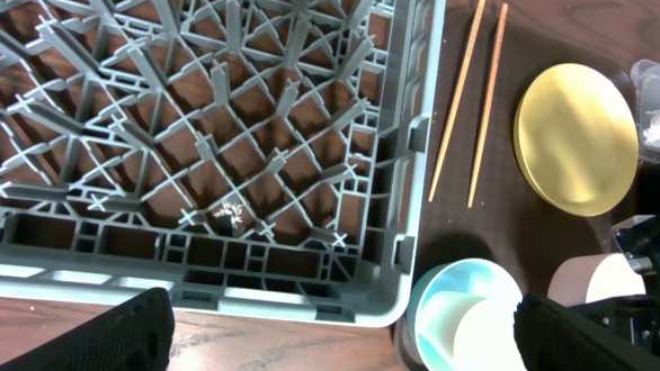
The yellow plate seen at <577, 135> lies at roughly 0.436 meters from the camera.
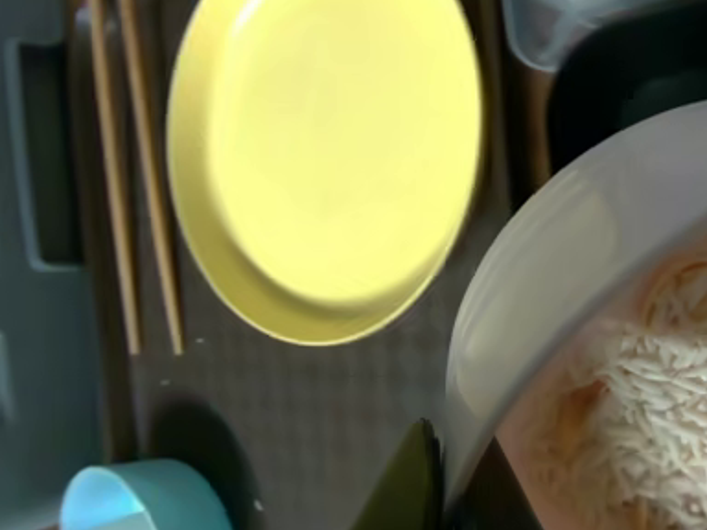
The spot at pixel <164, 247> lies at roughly 0.362 meters from the camera.
